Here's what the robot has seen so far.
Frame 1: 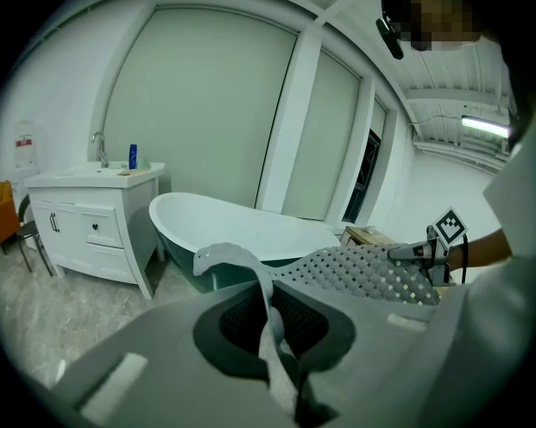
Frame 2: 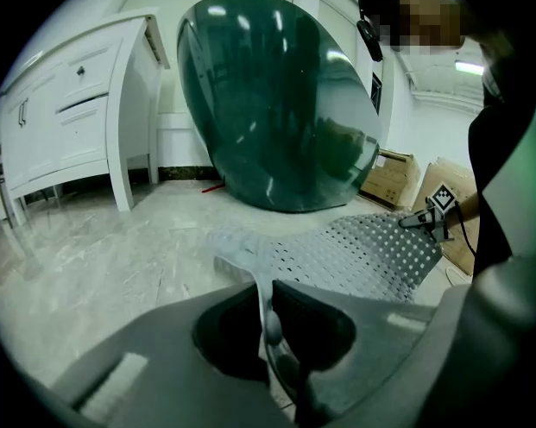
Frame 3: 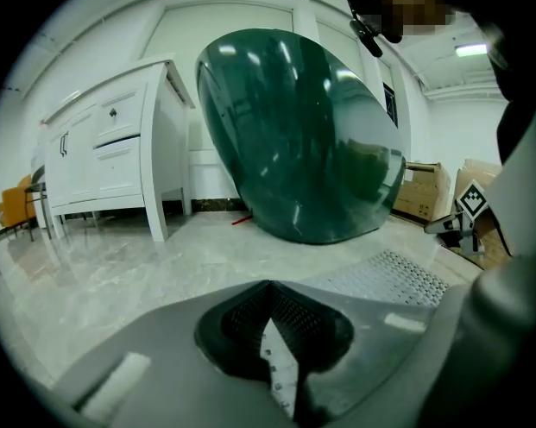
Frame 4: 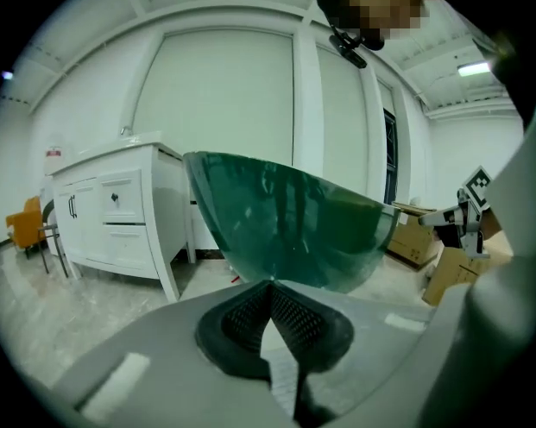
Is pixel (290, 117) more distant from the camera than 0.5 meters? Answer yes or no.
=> Yes
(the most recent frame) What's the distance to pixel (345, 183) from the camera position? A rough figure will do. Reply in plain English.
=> Roughly 1.25 meters from the viewpoint.
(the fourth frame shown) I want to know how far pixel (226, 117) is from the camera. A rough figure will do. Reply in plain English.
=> I'd estimate 0.93 meters.
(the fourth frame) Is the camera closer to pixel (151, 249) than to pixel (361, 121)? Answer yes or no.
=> Yes
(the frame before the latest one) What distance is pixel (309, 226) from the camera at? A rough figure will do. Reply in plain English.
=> Its depth is about 0.45 meters.
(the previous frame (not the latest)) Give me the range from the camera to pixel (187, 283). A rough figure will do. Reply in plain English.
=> Approximately 0.27 meters.
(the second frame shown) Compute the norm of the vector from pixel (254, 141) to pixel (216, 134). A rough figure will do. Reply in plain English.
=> Looks like 0.14 meters.
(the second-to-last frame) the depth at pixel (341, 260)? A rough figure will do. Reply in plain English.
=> I'd say 0.39 meters.
